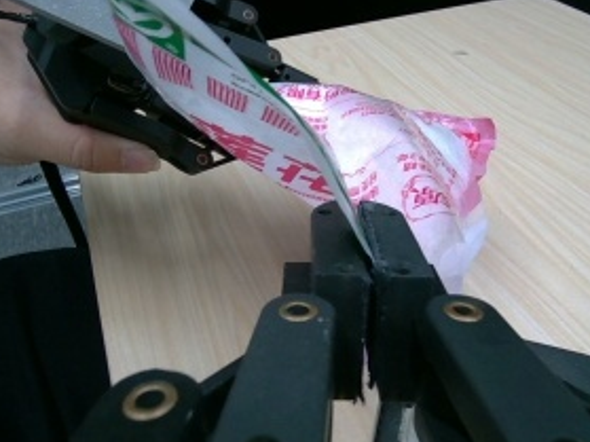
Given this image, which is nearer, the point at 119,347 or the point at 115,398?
the point at 115,398

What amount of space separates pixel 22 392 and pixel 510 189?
35.2cm

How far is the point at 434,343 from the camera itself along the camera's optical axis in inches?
2.63

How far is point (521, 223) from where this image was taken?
293mm

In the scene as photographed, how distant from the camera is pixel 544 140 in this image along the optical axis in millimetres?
356

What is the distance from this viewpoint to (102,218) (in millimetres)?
304

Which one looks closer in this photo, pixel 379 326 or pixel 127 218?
pixel 379 326

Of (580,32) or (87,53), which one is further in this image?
(580,32)

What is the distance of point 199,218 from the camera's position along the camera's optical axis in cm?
30.2

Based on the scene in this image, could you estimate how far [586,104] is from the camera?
0.395m

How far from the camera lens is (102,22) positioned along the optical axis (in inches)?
5.22

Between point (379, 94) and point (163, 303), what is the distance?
0.267m

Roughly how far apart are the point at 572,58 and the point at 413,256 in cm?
49.3

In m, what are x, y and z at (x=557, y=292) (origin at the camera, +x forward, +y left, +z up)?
(0.253, -0.148, -0.041)

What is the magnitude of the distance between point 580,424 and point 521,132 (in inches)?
14.30

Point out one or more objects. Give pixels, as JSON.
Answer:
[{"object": "bag", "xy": [394, 157]}]

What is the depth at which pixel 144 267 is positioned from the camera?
27.5 centimetres

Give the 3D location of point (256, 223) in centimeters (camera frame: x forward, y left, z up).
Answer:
(29.9, 2.4, -0.1)
